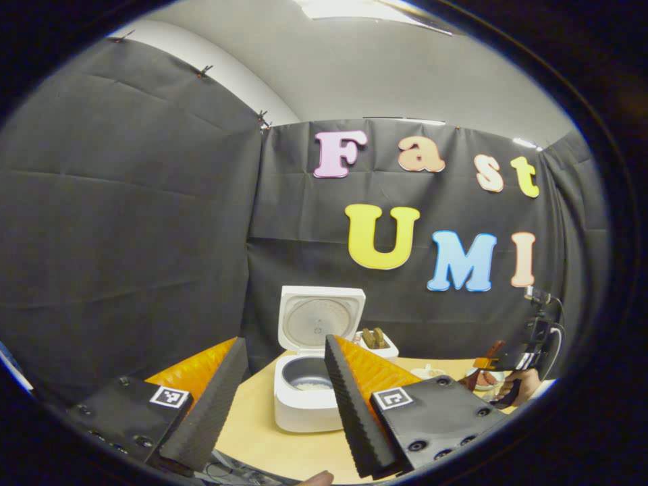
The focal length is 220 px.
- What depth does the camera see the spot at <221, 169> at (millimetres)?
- 971 millimetres
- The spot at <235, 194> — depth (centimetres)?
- 108.2 centimetres
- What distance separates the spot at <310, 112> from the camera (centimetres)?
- 294.3 centimetres
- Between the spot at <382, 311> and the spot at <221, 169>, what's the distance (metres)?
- 1.170 metres
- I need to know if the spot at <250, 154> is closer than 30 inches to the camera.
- nope
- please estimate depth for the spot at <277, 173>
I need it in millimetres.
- 1255 millimetres
